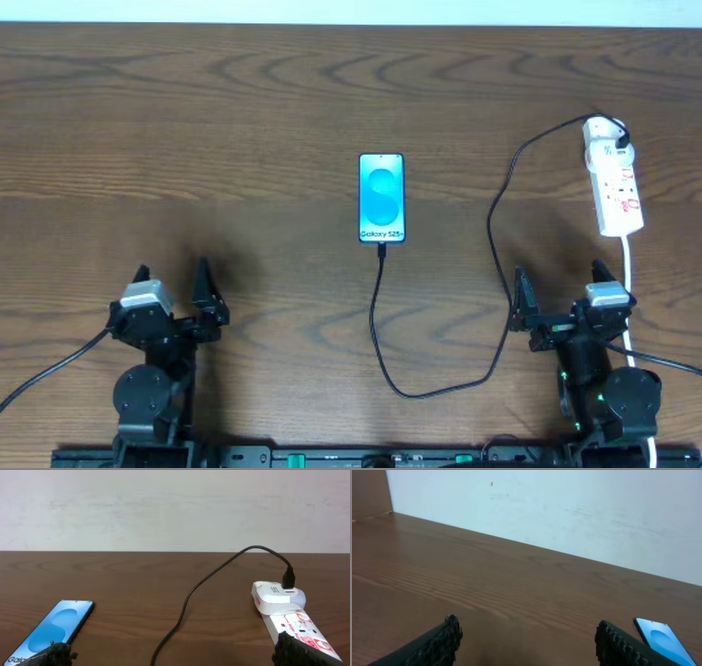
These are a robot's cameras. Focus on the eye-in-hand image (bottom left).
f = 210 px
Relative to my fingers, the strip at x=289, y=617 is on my right.
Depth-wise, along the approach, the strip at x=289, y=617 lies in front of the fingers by 7.4 inches.
